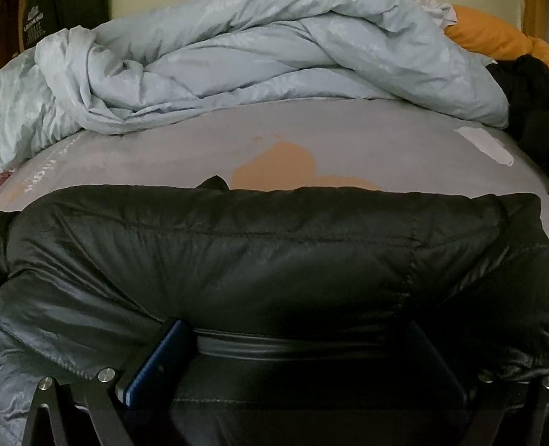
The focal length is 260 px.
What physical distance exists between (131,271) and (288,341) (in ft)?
0.240

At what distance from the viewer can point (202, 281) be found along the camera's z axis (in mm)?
94

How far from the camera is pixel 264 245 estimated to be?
8.8 centimetres

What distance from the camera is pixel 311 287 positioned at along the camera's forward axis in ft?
0.289

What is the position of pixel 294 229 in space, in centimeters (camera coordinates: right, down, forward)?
(0.7, 0.2, 8.8)

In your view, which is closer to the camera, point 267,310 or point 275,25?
point 267,310

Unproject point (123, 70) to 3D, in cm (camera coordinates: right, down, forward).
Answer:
(-25.8, -26.0, 32.3)

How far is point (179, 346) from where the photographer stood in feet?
0.305

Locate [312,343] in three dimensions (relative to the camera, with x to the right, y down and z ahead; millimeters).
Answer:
(15, 49, 95)

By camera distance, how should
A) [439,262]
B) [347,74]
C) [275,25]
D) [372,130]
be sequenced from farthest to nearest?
[347,74] > [275,25] > [372,130] > [439,262]

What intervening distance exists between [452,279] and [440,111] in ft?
1.390

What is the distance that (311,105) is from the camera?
36.5 centimetres

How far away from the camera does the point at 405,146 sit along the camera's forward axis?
25.8 centimetres

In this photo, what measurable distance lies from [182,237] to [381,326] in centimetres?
8.6

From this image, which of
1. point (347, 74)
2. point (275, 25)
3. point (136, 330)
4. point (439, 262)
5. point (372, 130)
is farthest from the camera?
point (347, 74)

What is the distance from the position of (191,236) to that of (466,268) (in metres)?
0.107

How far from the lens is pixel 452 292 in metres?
0.083

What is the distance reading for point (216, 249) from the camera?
90mm

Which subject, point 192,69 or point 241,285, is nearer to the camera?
point 241,285

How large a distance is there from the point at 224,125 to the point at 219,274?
27.5cm

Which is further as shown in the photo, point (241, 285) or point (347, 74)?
point (347, 74)

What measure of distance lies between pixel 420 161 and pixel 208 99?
1.016 ft

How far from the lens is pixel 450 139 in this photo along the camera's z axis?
281 millimetres
